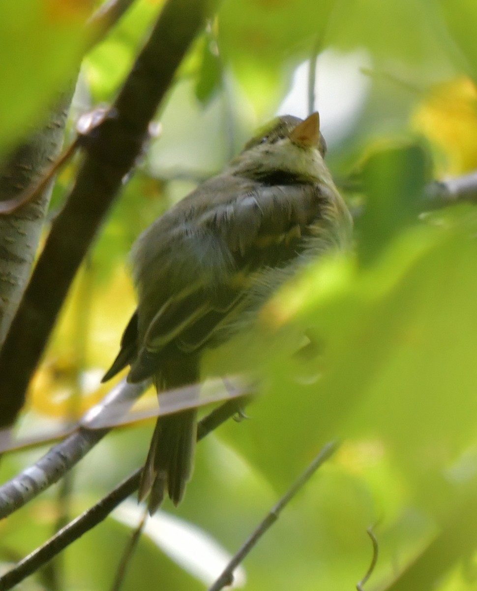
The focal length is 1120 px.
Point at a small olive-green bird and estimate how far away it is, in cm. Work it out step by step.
Pixel: (223, 272)
Opposite edges: (141, 497), (315, 113)
Size in pixels = sqrt((315 - 141)^2 + (497 - 113)^2) = 422 px
True size: about 13.6 cm
Depth = focal length * true size / size in pixels = 1120 * 13.6 / 422 = 36.1 cm
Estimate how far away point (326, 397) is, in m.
0.168
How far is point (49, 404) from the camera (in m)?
0.380
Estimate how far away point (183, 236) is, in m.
0.367
